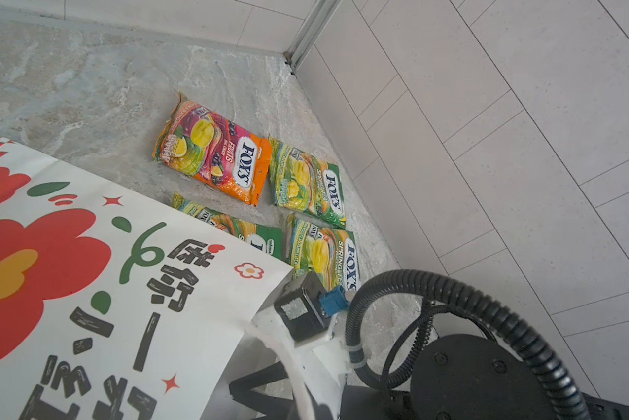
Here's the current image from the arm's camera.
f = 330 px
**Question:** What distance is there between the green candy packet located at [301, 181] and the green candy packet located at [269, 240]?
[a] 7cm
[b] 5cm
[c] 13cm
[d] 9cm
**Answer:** c

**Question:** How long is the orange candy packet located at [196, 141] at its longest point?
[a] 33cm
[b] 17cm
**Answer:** b

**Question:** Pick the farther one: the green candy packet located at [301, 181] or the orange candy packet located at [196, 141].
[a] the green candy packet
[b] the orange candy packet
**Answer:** a

